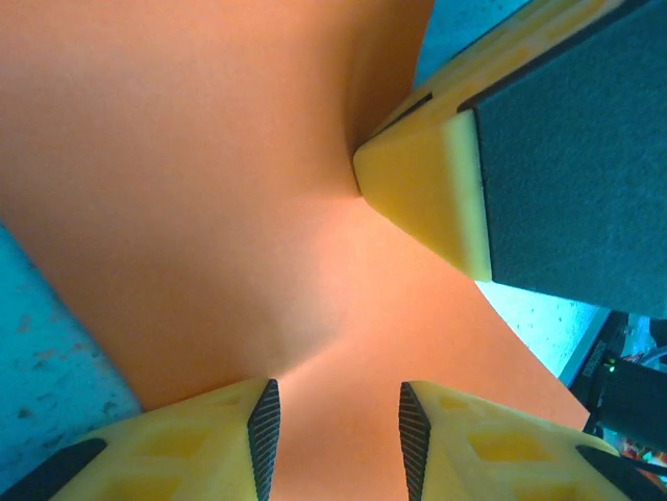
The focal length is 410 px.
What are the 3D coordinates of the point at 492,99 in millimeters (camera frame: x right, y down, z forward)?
(25, -23, 63)

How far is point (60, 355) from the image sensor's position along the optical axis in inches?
2.51

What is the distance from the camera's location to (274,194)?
0.281 ft

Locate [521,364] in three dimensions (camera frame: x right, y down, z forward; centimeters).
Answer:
(10.5, 6.4, 22.4)

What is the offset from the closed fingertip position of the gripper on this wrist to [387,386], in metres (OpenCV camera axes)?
(0.016, 0.010, 0.039)

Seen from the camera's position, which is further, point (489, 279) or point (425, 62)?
point (425, 62)

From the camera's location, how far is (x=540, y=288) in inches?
3.08

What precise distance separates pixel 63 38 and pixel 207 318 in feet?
0.166

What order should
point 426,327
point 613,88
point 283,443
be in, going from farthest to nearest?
point 426,327, point 283,443, point 613,88

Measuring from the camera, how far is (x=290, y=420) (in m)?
0.103

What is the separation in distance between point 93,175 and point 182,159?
0.014 meters

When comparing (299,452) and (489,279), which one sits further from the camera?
(299,452)

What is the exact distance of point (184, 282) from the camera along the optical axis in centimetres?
7.5

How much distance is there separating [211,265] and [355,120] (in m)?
0.050

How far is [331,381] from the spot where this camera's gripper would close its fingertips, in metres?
0.019

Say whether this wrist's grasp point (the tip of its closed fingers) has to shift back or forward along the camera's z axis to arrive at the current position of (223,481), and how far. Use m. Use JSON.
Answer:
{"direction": "back", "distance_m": 0.036}

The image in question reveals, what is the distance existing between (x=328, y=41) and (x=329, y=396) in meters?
0.090

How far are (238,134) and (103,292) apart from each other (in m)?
0.037

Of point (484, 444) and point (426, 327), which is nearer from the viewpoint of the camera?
point (484, 444)

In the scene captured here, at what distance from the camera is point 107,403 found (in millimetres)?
70

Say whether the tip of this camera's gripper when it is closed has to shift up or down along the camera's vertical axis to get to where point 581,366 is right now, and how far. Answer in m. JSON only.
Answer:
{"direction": "down", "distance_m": 0.064}

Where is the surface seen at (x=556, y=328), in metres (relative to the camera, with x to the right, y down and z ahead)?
(0.146, 0.051, 0.263)

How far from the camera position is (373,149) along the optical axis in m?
0.089

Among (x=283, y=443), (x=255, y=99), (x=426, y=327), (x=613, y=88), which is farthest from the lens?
(x=426, y=327)

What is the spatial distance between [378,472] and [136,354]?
0.334ft

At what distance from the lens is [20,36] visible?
53 mm

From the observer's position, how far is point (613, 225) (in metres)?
0.067
